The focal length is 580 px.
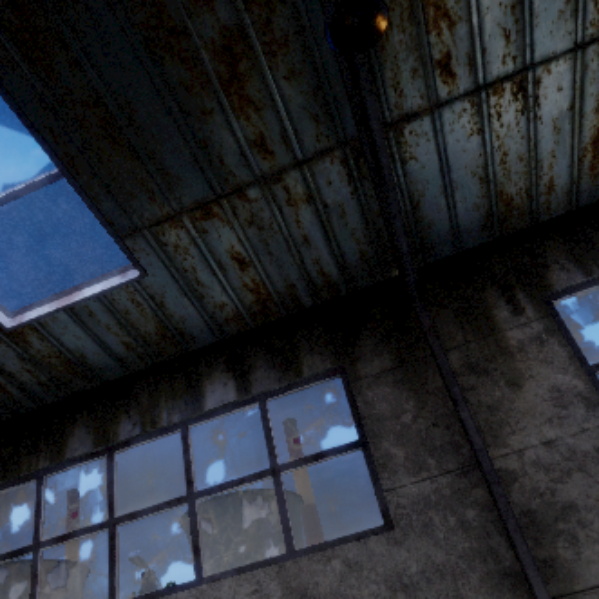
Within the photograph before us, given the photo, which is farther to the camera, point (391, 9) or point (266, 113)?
point (266, 113)

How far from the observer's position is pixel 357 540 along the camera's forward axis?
5966 mm

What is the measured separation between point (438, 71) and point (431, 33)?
1.26 ft

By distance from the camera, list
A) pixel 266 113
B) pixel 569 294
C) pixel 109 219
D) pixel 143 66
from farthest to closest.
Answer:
pixel 569 294 > pixel 109 219 > pixel 266 113 > pixel 143 66

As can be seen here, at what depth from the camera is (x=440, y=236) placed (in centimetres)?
735

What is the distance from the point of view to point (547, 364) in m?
6.40

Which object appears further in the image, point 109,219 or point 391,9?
point 109,219

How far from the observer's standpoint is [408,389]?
6.71 m

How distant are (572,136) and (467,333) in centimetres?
243

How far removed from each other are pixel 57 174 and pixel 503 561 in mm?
5812

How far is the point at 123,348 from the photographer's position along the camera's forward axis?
7731 millimetres

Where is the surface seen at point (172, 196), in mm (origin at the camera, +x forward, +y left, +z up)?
(6249, 1377, 1085)

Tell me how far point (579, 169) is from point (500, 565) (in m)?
4.53

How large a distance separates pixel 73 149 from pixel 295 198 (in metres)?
2.36

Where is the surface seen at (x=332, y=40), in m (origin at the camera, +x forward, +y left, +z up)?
(4.02, -0.20, 1.71)

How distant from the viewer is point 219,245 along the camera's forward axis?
268 inches

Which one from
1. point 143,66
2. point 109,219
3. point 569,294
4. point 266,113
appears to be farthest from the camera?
point 569,294

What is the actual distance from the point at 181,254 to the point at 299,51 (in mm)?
2591

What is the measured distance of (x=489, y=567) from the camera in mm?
5419

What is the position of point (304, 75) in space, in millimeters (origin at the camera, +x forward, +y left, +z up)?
(5618, -32, 2084)

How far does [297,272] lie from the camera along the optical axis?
7.34m

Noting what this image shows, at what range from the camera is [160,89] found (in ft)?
17.9
